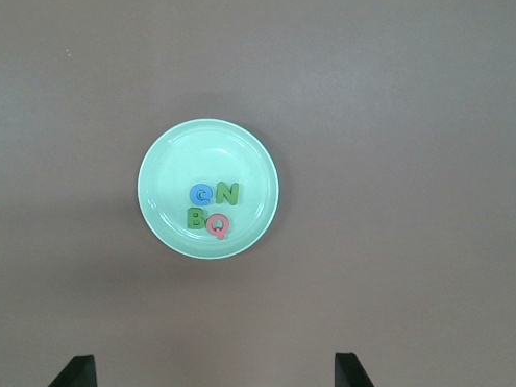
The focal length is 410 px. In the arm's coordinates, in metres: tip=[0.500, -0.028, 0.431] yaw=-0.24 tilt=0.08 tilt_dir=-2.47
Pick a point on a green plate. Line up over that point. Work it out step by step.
Green plate: pixel (168, 161)
Where the gripper would land: (245, 202)
Gap right in the picture ≈ -0.111 m
Gap up in the picture ≈ 0.060 m
Picture right, in the arm's axes = (cos(yaw), sin(yaw)) = (cos(-0.24), sin(-0.24)) = (0.971, -0.238)
Picture up, in the arm's axes = (-sin(yaw), cos(yaw)) = (0.238, 0.971)
Move = gap right × picture right + gap up × picture up = -0.111 × (0.971, -0.238) + 0.060 × (0.238, 0.971) = (-0.094, 0.085) m
New position = tip + move = (0.500, -0.028) + (-0.094, 0.085) = (0.406, 0.057) m
Length of the move = √((-0.094)² + 0.085²) = 0.127 m
Lined up before the move (within 0.02 m)? 0.127 ≥ 0.02, so no
